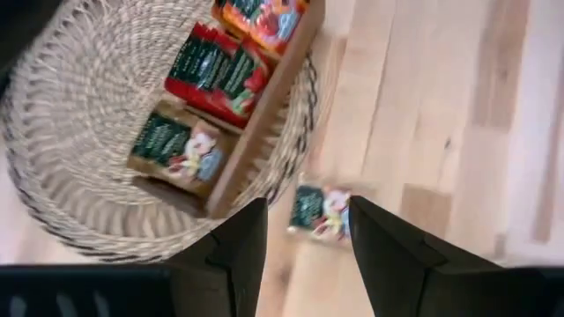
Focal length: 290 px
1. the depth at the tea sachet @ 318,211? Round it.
About 0.28 m.
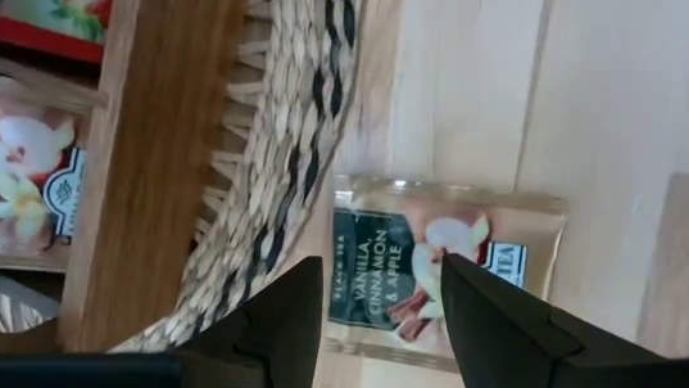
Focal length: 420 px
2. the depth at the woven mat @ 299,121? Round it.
About 0.15 m.
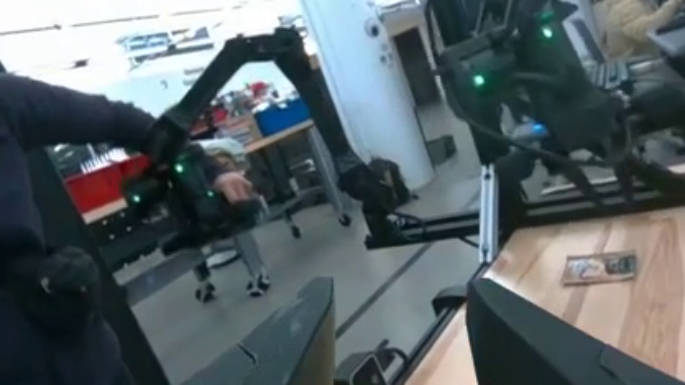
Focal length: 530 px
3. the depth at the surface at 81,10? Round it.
About 4.20 m.
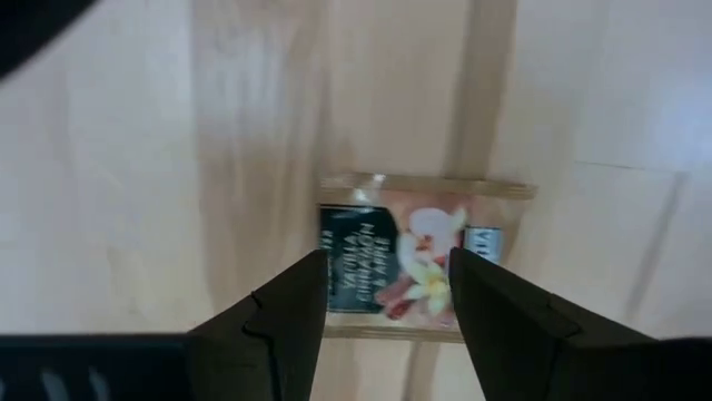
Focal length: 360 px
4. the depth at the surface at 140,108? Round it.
About 0.13 m.
